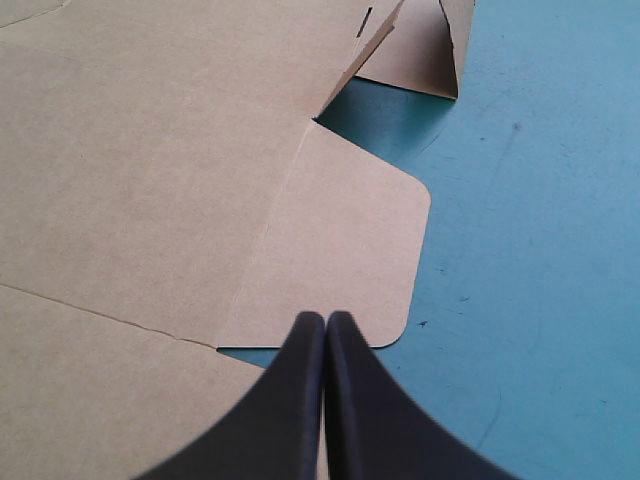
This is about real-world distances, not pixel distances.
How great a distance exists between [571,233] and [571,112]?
143 mm

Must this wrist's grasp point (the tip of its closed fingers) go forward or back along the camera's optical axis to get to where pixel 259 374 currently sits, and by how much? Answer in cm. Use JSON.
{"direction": "forward", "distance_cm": 14.0}

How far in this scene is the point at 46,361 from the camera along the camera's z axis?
25.6cm

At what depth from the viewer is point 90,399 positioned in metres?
0.247

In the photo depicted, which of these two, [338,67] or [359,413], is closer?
[359,413]

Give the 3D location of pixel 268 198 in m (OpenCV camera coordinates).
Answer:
(-0.035, -0.013, 0.341)

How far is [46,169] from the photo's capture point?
336 millimetres

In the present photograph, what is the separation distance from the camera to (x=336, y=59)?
1.489 feet

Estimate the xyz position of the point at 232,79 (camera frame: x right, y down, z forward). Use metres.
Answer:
(-0.073, -0.116, 0.419)

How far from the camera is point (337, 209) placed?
1.117ft

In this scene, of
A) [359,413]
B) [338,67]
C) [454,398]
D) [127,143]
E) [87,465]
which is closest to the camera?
[359,413]

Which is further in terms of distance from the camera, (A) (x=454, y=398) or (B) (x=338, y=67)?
(B) (x=338, y=67)

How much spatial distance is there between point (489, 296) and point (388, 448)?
261 mm

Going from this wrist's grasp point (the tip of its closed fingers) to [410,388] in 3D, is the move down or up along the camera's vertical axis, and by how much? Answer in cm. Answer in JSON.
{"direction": "down", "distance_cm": 6.0}

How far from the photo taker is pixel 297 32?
0.475 meters

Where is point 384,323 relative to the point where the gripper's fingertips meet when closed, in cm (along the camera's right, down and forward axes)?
(3.7, 3.0, 16.6)

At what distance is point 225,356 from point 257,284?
0.048 metres

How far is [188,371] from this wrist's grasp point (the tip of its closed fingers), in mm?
162

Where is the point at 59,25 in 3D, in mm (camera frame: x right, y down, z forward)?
(-229, -169, 440)

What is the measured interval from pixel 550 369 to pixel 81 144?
33.7cm

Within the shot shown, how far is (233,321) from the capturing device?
0.919 feet

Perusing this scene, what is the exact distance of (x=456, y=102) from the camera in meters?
0.431

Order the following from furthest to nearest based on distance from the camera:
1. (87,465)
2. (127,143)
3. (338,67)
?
(338,67), (127,143), (87,465)

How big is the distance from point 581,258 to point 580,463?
0.135 m

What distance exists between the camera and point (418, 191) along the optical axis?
35.9cm

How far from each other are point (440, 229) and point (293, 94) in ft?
0.560

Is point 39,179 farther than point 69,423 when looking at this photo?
Yes
